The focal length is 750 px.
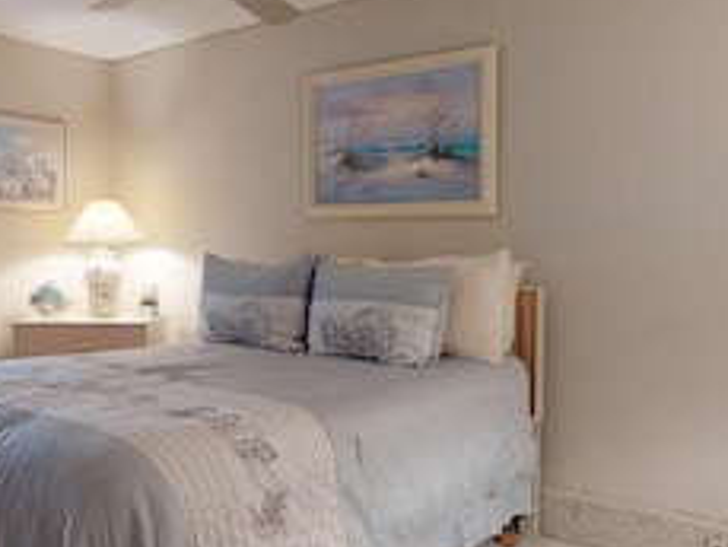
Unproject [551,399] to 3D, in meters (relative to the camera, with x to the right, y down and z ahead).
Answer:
(0.74, 0.50, 3.21)

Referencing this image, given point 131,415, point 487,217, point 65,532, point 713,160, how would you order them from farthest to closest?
point 487,217 → point 713,160 → point 131,415 → point 65,532

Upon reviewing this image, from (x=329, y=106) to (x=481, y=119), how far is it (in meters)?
0.84

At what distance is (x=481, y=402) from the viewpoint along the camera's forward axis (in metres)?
2.70

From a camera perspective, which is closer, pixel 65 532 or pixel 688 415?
pixel 65 532

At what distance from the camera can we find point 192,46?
4290mm

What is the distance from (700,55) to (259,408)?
2.05 m

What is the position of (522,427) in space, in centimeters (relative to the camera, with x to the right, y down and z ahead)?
(57, 56, 295)

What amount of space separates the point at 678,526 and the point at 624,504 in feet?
0.63

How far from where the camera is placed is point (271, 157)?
401 centimetres

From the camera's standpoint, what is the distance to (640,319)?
3.01 meters

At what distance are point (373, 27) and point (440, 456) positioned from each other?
2148 millimetres

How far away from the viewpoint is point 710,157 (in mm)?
2823

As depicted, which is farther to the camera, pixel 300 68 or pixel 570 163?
pixel 300 68

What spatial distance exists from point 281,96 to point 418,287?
1566mm

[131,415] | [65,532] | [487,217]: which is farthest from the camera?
[487,217]

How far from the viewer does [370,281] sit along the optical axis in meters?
3.05

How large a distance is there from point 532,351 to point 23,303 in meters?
2.95

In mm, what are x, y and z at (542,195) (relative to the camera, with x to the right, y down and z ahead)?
(723, -340, 3214)

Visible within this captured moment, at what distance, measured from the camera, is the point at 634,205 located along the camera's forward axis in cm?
299

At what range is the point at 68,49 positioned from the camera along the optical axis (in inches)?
173

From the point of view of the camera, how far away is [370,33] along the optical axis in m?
3.63

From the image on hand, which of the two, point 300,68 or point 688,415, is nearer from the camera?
point 688,415
